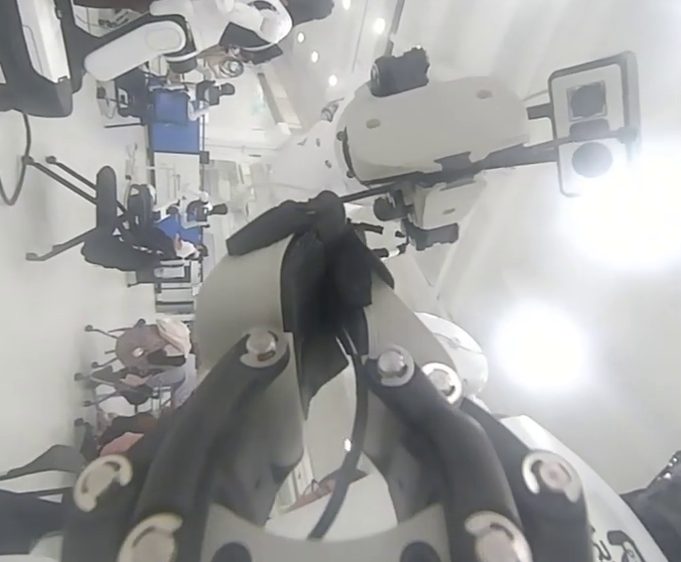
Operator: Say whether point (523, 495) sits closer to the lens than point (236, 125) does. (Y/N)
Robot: Y.
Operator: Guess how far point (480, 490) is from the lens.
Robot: 70mm.
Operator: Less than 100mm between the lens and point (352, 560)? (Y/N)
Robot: Y.
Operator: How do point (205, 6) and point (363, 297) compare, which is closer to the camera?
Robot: Point (363, 297).
